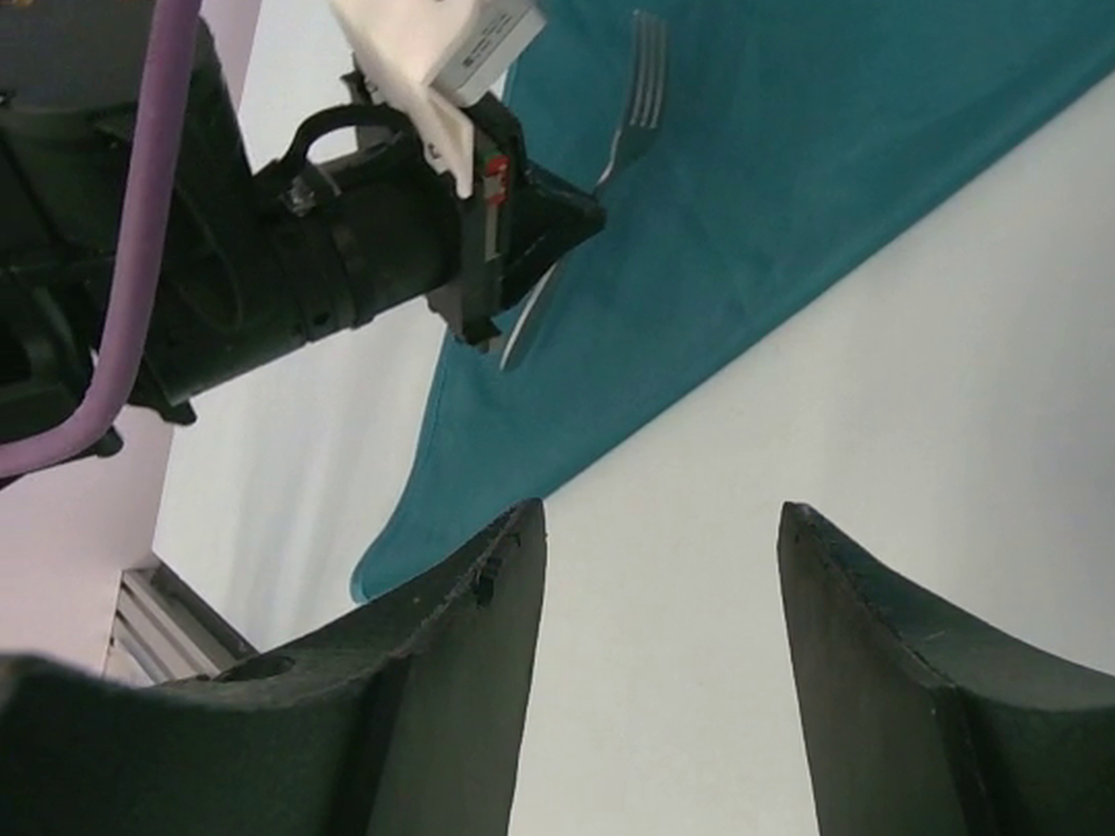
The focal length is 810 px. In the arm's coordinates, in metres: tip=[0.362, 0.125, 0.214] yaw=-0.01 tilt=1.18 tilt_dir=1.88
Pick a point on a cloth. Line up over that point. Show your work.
Cloth: pixel (862, 62)
Going straight down, the gripper lands at: (986, 539)
Offset right in the image ≈ -0.033 m
Offset up in the image ≈ 0.208 m
Image right, in the arm's axes = (cos(yaw), sin(yaw)) = (cos(-0.01), sin(-0.01)) = (1.000, -0.010)
Image up, in the arm's axes = (-sin(yaw), cos(yaw)) = (0.010, 1.000)
Move = offset right × image right + offset up × image up = -0.033 × (1.000, -0.010) + 0.208 × (0.010, 1.000) = (-0.031, 0.208) m
Target = tip + move = (0.362, 0.125) + (-0.031, 0.208) = (0.331, 0.333) m
Length of the move = √((-0.031)² + 0.208²) = 0.210 m
Lined up before moving (within 0.02 m)? 0.210 ≥ 0.02, so no
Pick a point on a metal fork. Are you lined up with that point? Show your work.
Metal fork: pixel (643, 114)
Going straight down, the gripper lands at: (986, 539)
Offset right in the image ≈ -0.157 m
Offset up in the image ≈ 0.229 m
Image right, in the arm's axes = (cos(yaw), sin(yaw)) = (cos(-0.01), sin(-0.01)) = (1.000, -0.010)
Image up, in the arm's axes = (-sin(yaw), cos(yaw)) = (0.010, 1.000)
Move = offset right × image right + offset up × image up = -0.157 × (1.000, -0.010) + 0.229 × (0.010, 1.000) = (-0.155, 0.231) m
Target = tip + move = (0.362, 0.125) + (-0.155, 0.231) = (0.207, 0.356) m
Length of the move = √((-0.155)² + 0.231²) = 0.278 m
Lined up (within 0.02 m)? 0.278 ≥ 0.02, so no
